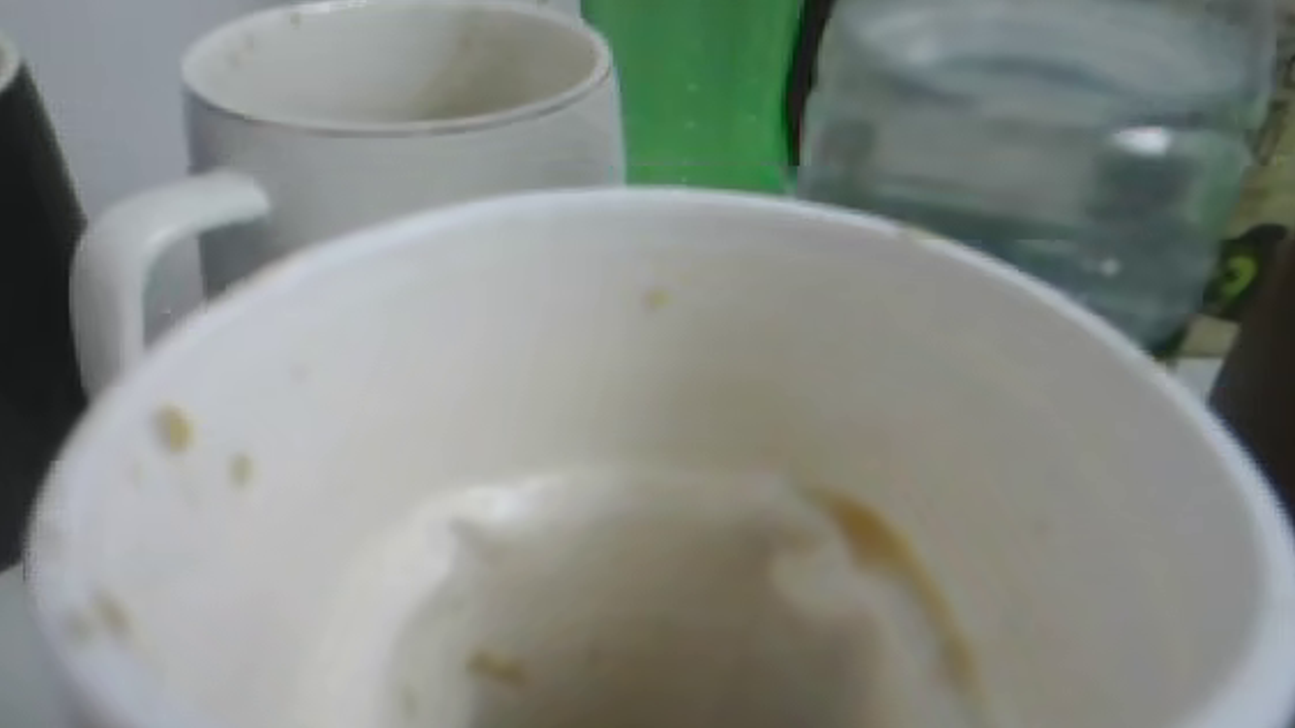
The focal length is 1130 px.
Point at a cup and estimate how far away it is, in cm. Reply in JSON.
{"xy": [478, 77], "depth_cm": 24.8}
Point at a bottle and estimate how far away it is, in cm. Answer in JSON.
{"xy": [1040, 91], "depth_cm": 14.3}
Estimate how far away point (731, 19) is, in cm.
27.1
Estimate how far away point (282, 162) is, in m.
0.188
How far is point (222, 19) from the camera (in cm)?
33.3
